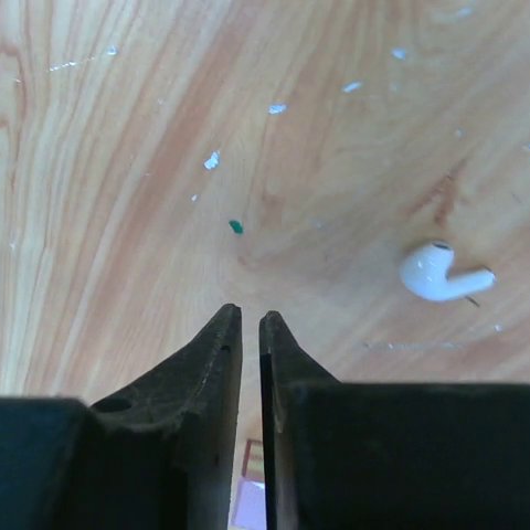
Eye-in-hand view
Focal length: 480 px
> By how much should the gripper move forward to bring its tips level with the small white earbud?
1.4 cm
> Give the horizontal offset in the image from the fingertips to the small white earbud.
Right 6.2 cm
